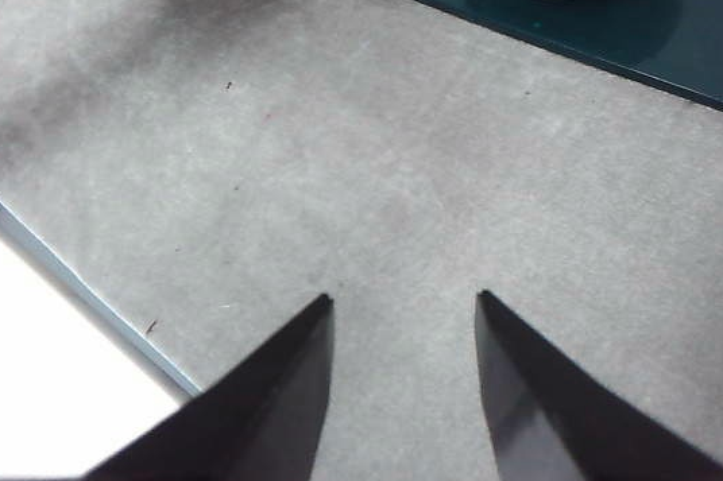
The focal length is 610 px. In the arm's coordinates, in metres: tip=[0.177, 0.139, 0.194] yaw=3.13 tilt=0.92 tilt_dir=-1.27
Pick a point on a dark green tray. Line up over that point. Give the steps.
Dark green tray: pixel (712, 20)
Spot straight below the gripper: (546, 408)
Gap right in the picture ≈ 0.102 m
Gap up in the picture ≈ 0.178 m
Picture right, in the arm's axes = (cos(yaw), sin(yaw)) = (cos(3.13), sin(3.13)) = (-1.000, 0.012)
Picture up, in the arm's axes = (-sin(yaw), cos(yaw)) = (-0.012, -1.000)
Move = gap right × picture right + gap up × picture up = 0.102 × (-1.000, 0.012) + 0.178 × (-0.012, -1.000) = (-0.104, -0.177) m
Goal = tip + move = (0.177, 0.139) + (-0.104, -0.177) = (0.073, -0.038) m
Length of the move = √((-0.104)² + (-0.177)²) = 0.205 m
Lined up before moving (within 0.02 m)? 0.205 ≥ 0.02, so no
